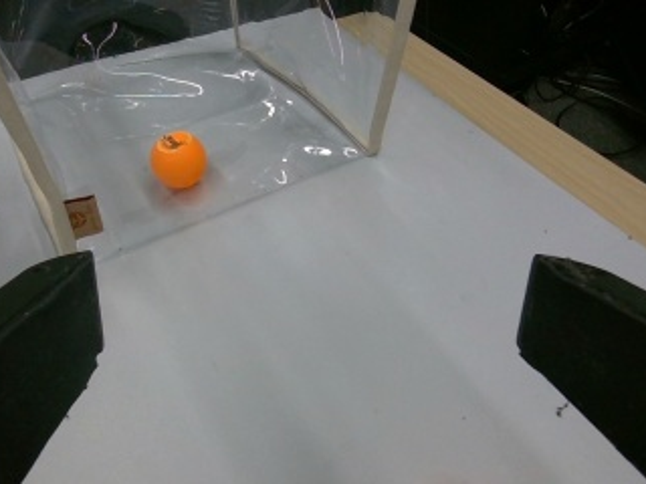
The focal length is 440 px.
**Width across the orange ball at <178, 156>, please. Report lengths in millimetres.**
36 millimetres

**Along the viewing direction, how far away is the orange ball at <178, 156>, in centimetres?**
29.8 centimetres

